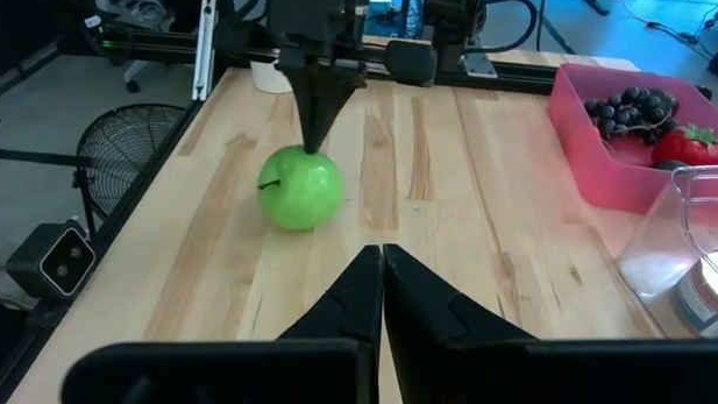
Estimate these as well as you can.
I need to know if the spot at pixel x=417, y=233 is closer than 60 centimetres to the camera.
Yes.
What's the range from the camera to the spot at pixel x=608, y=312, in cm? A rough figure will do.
Around 34 centimetres.
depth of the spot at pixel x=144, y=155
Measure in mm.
Around 1043 millimetres.
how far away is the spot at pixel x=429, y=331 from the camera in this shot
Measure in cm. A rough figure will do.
Around 6 centimetres.
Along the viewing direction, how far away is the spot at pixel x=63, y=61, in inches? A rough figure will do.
Around 93 inches.
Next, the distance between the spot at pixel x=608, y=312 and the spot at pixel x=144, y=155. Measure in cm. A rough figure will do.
Around 110 centimetres.
